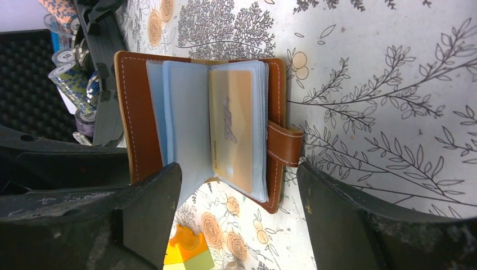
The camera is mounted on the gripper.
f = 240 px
### Does the ray from the fingers go within 3 centimeters of the gold card seen at column 230, row 107?
yes

### Is the arm lined up on the brown leather card holder seen at column 283, row 139, give or take 2 centimeters?
no

### How much more must the gripper move forward for its fingers to be level with the brown leather card holder seen at column 283, row 139? Report lengths in cm. A rough figure will do. Leave out the unit.
1

### How much more forward travel do the fingers need to be level with the gold card seen at column 230, row 107? Report lengths in cm. A rough figure will do. Leave out the unit.
4

